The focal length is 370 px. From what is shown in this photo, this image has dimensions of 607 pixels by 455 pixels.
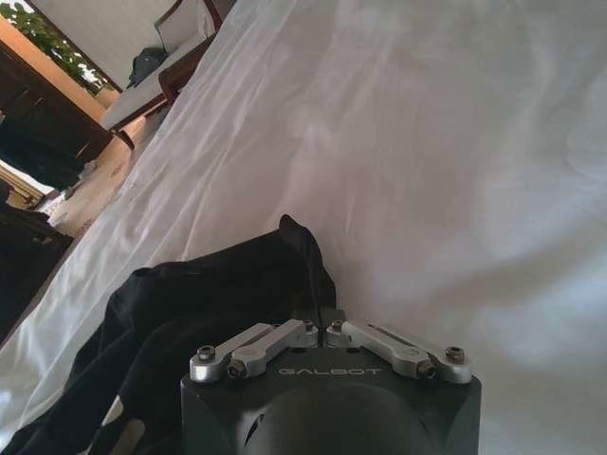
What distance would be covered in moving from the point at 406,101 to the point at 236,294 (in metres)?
0.20

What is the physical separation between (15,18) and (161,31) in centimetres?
228.9

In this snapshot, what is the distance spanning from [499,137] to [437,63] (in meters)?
0.12

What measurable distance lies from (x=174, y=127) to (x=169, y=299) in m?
0.53

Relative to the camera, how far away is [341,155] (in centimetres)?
31.3

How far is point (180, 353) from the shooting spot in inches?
8.84

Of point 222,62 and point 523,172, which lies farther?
point 222,62

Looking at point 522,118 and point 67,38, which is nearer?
point 522,118

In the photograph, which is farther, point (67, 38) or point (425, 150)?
point (67, 38)

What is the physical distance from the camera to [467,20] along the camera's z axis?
12.68 inches

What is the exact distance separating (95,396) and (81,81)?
5629mm

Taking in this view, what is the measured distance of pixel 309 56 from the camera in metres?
0.50

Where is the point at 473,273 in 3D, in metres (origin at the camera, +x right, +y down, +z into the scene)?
(0.091, 0.022, 0.192)

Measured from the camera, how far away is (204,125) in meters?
0.58

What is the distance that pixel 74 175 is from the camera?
13.835 feet

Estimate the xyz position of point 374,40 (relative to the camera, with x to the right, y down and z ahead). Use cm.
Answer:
(8.3, -21.1, 40.9)

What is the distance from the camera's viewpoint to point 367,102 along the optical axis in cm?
33.7

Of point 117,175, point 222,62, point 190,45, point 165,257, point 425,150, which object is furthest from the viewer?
point 117,175

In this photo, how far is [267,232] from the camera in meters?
0.31

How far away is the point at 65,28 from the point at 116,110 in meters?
1.04

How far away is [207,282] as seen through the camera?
10.75 inches

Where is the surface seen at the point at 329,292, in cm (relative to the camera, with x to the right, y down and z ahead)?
(1.9, 3.8, 23.0)

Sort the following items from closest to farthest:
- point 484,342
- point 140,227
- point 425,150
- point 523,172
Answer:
point 484,342, point 523,172, point 425,150, point 140,227
